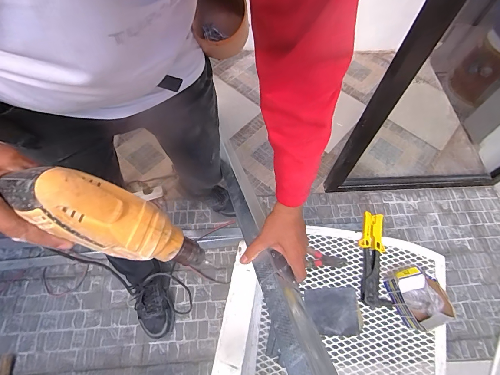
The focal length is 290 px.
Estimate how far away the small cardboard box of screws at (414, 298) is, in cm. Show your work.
Opposite edges: (399, 268), (431, 330)
True size: about 18.2 cm
Apparent size = sqrt((431 - 399)^2 + (330 - 268)^2) = 70 px
Distance = focal length * true size / apparent size = 290 * 18.2 / 70 = 75.4 cm
